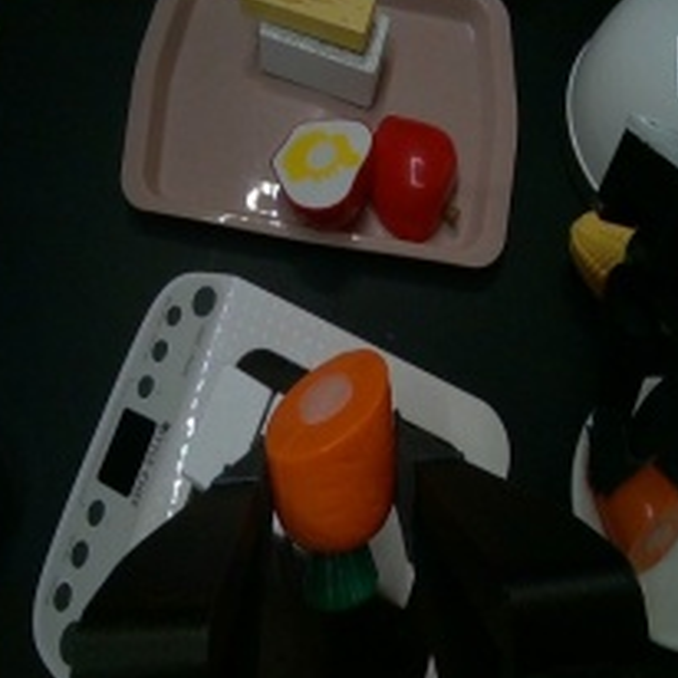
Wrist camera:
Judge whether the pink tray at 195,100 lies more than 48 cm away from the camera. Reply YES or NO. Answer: NO.
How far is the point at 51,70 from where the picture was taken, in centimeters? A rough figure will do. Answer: 33
